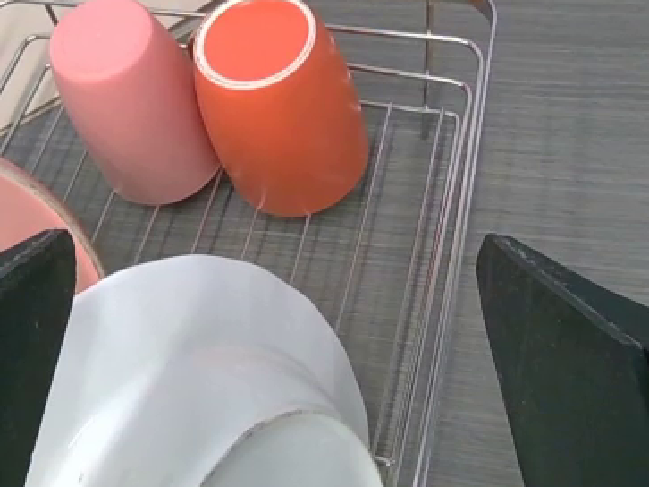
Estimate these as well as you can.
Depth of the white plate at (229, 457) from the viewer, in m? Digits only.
0.195
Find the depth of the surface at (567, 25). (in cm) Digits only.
44.2
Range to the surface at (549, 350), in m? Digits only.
0.115
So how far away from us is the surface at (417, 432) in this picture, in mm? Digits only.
358
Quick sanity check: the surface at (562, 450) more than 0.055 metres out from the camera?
Yes.
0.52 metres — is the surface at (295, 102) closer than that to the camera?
Yes.
